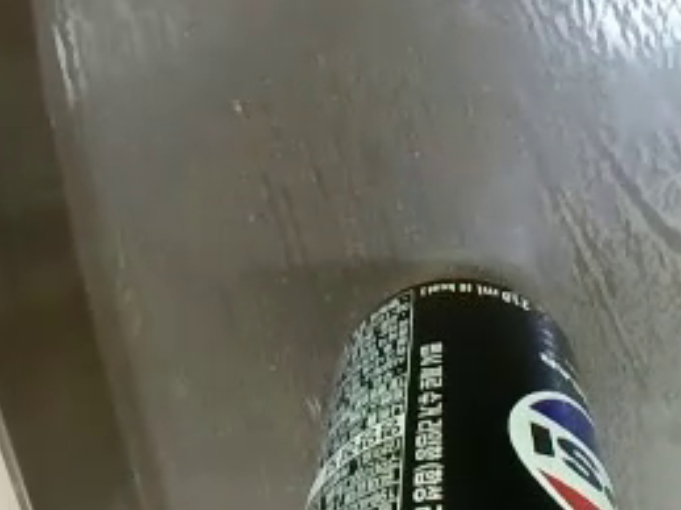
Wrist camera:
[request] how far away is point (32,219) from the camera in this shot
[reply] 194 millimeters
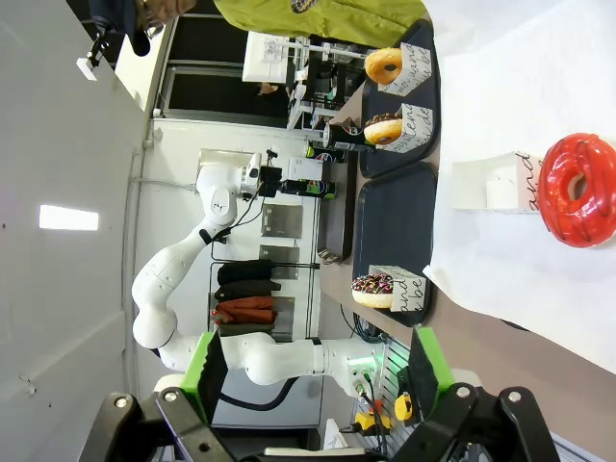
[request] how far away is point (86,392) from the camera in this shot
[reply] 2525 millimeters
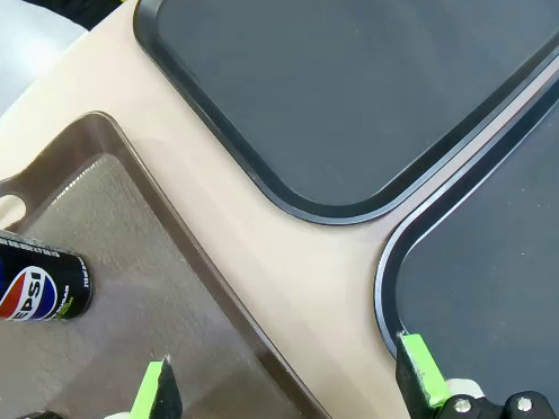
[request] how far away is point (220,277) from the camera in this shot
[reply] 238 millimeters
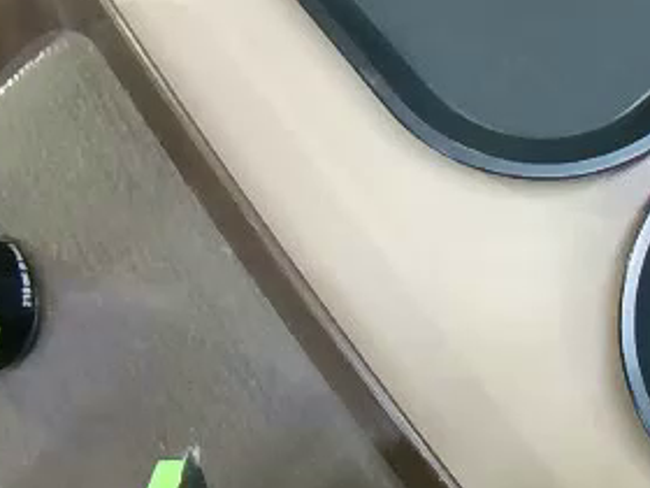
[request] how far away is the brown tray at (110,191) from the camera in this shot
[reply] 268 millimeters
